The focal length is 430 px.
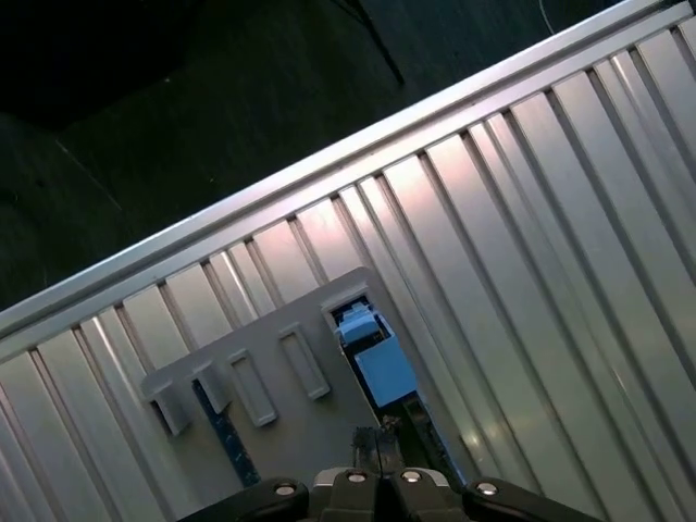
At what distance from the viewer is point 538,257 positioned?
353 millimetres

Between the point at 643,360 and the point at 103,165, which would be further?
the point at 103,165

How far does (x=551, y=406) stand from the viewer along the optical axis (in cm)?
35.2

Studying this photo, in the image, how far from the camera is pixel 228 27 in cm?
115.9

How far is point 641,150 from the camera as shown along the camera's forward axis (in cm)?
35.4

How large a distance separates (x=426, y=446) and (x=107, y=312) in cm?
28.0

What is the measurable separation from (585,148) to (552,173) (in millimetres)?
35

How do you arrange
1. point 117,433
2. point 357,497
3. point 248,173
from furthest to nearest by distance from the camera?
1. point 248,173
2. point 117,433
3. point 357,497

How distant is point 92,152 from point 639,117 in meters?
1.241

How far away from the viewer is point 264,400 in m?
0.334

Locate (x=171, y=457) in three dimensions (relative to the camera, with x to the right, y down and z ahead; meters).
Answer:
(-0.144, 0.155, 0.346)

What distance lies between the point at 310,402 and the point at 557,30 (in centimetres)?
128.2

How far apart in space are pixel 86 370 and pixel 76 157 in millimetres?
1031

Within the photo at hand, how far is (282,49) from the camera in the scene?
3.802 feet

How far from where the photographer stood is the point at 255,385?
33.4 cm

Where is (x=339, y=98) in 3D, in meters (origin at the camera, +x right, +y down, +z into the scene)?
(-0.023, -0.450, 1.154)

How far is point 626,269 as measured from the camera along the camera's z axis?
353 millimetres

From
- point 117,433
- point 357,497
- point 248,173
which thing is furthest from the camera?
point 248,173

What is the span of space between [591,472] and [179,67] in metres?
1.256

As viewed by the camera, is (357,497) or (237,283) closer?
(357,497)

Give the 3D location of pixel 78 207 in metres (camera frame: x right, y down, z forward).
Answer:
(-0.727, -0.158, 1.150)

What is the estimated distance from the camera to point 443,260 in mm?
353

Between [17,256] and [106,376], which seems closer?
[106,376]
